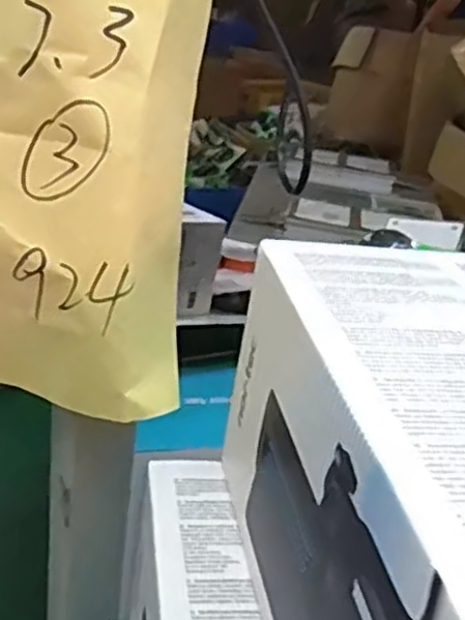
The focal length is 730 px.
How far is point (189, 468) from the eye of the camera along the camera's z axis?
0.342m

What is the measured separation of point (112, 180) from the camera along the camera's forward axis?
29.6cm

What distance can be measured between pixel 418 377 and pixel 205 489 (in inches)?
5.78

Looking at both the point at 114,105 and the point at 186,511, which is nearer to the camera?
the point at 114,105

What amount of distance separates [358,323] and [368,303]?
0.056 feet

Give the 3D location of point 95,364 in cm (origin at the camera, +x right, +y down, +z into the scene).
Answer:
(-6.3, 2.5, 32.6)

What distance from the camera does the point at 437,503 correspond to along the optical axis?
0.167m

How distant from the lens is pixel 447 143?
2.646 meters

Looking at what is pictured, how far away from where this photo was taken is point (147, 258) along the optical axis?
1.054 feet

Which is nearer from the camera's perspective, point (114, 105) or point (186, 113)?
point (114, 105)

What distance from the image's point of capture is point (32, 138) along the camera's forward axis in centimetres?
29.0

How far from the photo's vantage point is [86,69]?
0.920ft

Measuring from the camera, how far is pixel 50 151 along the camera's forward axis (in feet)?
0.960

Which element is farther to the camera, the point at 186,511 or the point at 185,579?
the point at 186,511

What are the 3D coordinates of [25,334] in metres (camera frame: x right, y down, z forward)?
(-0.096, 0.011, 0.327)

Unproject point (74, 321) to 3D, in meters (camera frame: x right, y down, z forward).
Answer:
(-0.071, 0.005, 0.317)

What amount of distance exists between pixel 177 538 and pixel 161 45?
0.202m

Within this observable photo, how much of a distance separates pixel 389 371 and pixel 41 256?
0.519 feet

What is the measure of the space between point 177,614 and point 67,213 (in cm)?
16.4

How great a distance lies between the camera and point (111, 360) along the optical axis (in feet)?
1.063

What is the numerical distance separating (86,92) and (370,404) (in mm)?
169
